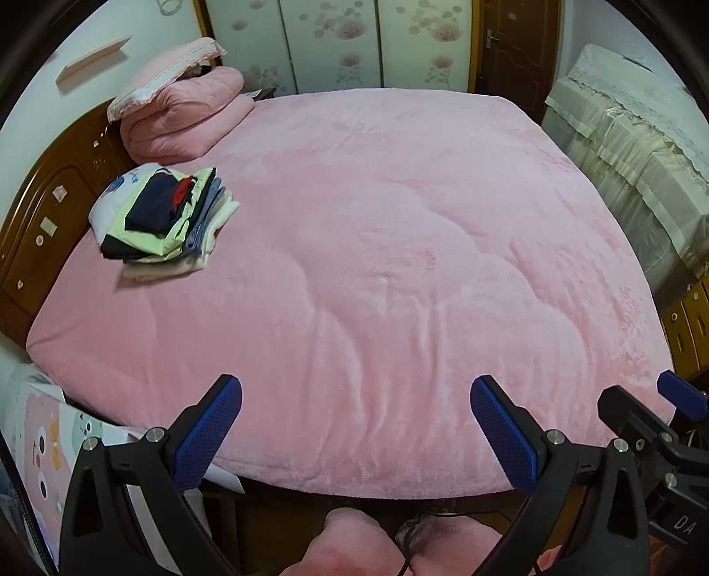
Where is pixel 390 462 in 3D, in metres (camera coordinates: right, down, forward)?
(0.053, 0.231, 0.346)

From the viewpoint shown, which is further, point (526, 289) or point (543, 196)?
point (543, 196)

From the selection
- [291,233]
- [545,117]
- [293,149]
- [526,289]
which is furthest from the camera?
[545,117]

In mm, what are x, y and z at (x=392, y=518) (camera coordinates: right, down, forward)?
(120, 667, 650)

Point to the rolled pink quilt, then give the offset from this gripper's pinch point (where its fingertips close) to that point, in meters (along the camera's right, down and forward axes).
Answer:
(186, 119), offset (-0.718, -0.821, 0.695)

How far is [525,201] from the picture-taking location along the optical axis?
23.73 inches

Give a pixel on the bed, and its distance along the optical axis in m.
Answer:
(399, 265), 0.517 m

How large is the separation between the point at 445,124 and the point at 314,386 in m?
1.05

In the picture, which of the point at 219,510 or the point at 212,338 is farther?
the point at 219,510

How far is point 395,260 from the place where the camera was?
1.724 feet

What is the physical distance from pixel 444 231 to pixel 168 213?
2.107 ft

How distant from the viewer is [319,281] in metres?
0.52

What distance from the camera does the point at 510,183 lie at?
652mm

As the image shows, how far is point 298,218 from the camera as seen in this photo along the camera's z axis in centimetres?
62.3

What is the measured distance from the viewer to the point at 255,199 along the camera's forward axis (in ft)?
2.26

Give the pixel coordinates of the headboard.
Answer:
(48, 212)

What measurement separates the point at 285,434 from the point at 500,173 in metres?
0.87

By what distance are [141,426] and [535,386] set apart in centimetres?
71.6

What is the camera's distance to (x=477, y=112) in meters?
0.98

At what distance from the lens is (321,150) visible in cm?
80.8
